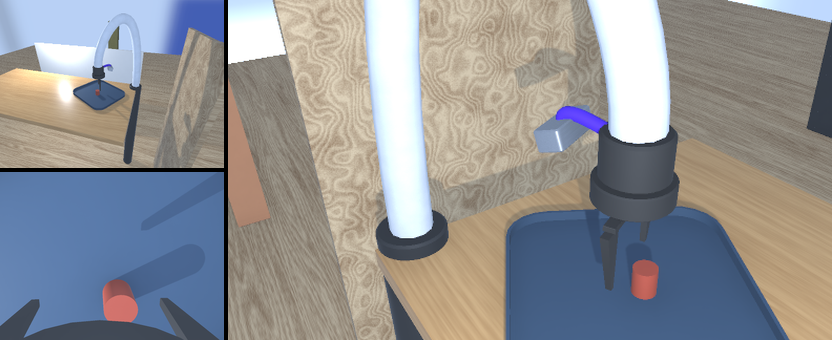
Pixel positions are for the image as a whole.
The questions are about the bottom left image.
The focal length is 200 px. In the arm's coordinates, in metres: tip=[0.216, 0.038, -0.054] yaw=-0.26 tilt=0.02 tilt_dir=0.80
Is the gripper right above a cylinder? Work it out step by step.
Cylinder: at (119, 301)
Where the gripper would land: (98, 278)
Offset right in the image ~ 0.016 m
Offset up in the image ~ -0.007 m
Image right, in the arm's axes = (cos(yaw), sin(yaw)) = (cos(-0.26), sin(-0.26)) = (0.966, -0.257)
Image up, in the arm's axes = (-sin(yaw), cos(yaw)) = (0.257, 0.966)
Move = offset right * image right + offset up * image up = 0.016 * (0.966, -0.257) + (-0.007) * (0.257, 0.966) = (0.014, -0.011) m
Goal = tip + move = (0.216, 0.038) + (0.014, -0.011) = (0.230, 0.027) m
Length of the move = sqrt(0.014**2 + (-0.011)**2) = 0.018 m
Lined up (within 0.02 m)? 0.018 < 0.02, so yes
